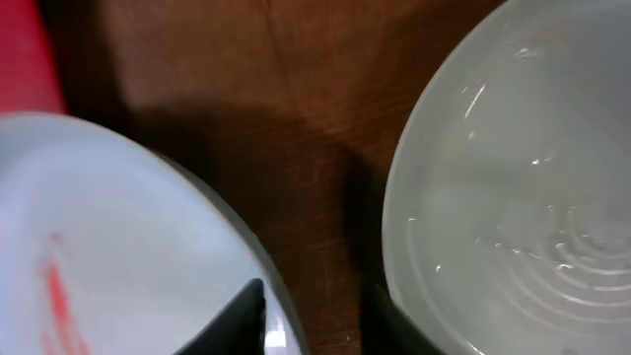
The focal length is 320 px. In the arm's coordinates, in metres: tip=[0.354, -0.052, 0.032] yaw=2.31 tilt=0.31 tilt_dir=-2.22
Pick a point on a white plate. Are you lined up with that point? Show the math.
White plate: pixel (507, 210)
Going straight down, the gripper lands at: (318, 244)
Offset right in the picture: about 0.076 m
Offset up in the picture: about 0.018 m
Picture right, in the arm's axes = (cos(yaw), sin(yaw)) = (cos(2.31), sin(2.31)) = (-0.674, 0.739)
Picture up, in the arm's axes = (-sin(yaw), cos(yaw)) = (-0.739, -0.674)
Move = offset right * picture right + offset up * picture up = 0.076 * (-0.674, 0.739) + 0.018 * (-0.739, -0.674) = (-0.065, 0.044) m
Target = tip + move = (0.354, -0.052) + (-0.065, 0.044) = (0.289, -0.008) m
Distance to move = sqrt((-0.065)^2 + 0.044^2) = 0.078 m
Lined up (within 0.02 m)? 0.078 >= 0.02, so no
